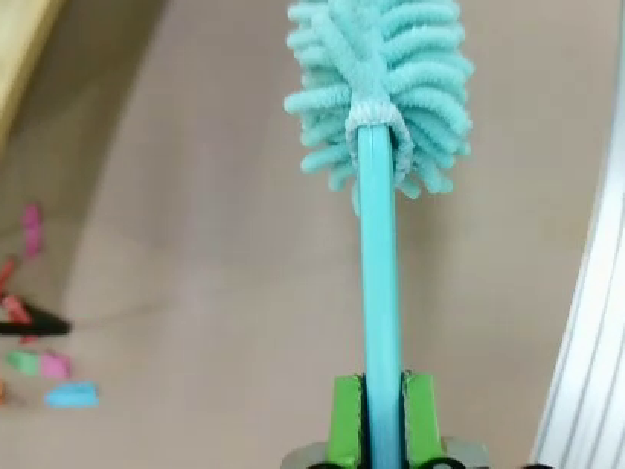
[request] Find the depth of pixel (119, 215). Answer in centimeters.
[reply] approximately 46.2 centimeters
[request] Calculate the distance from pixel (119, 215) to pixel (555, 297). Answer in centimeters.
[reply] approximately 36.5 centimeters
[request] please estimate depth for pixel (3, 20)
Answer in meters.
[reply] approximately 0.323 meters
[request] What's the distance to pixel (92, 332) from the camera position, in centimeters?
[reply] approximately 44.9 centimeters
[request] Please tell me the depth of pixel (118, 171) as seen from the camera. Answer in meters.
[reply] approximately 0.469 meters
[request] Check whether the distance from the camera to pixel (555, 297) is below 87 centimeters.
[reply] yes
